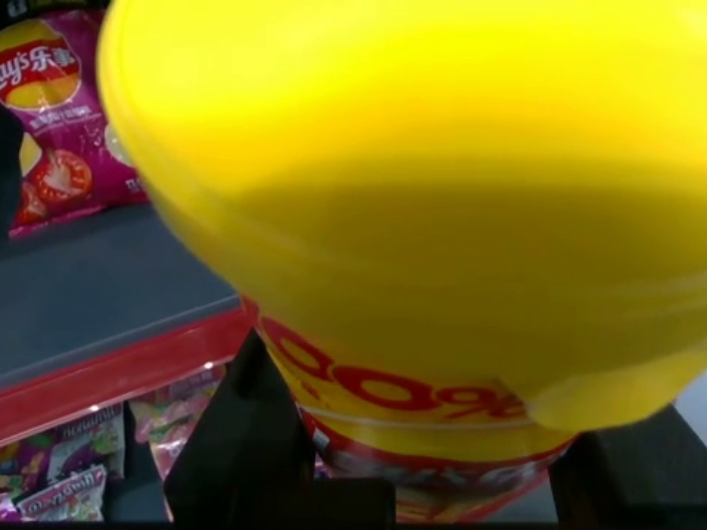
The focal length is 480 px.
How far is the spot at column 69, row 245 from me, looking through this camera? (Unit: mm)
426 mm.
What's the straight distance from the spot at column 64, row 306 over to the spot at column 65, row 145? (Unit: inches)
5.3 in.
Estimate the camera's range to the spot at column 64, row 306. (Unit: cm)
37.4 cm.
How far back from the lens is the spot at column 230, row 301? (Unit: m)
0.357 m.
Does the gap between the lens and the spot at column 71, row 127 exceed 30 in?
Nope.
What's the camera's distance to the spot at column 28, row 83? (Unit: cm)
39.7 cm.
